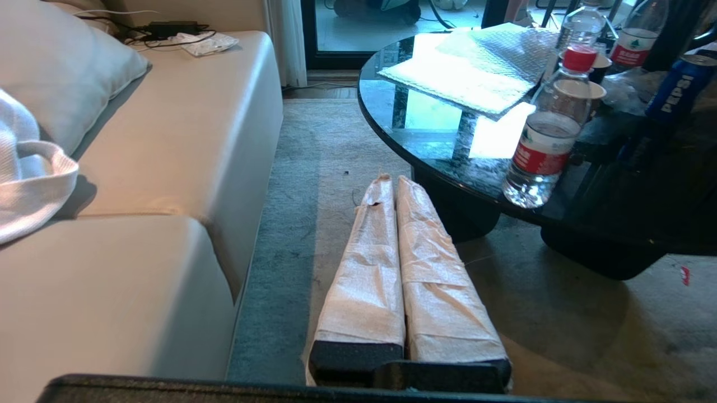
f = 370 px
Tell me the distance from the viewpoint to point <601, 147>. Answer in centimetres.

65.1 cm

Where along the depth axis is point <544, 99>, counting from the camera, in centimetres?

42.9 cm

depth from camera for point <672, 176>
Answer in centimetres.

58.9 cm

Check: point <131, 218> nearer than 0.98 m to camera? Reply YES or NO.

YES

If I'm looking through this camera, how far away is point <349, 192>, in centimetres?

123.5 cm

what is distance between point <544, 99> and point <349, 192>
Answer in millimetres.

847 mm

